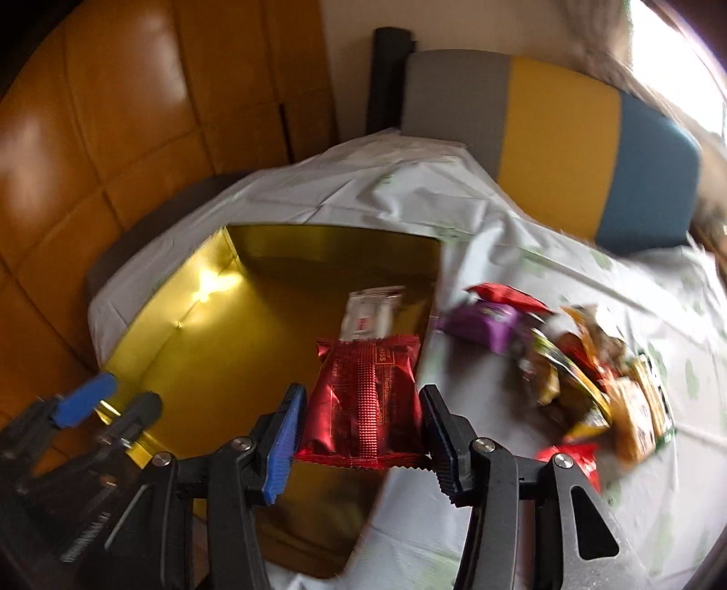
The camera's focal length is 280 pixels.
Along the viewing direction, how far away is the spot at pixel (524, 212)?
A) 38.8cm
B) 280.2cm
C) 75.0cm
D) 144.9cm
C) 75.0cm
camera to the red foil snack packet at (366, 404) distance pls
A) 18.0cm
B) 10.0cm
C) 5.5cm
B) 10.0cm
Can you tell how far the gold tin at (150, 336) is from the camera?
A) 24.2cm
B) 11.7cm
A) 24.2cm
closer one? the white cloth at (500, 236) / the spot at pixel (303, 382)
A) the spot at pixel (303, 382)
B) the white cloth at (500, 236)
A) the spot at pixel (303, 382)
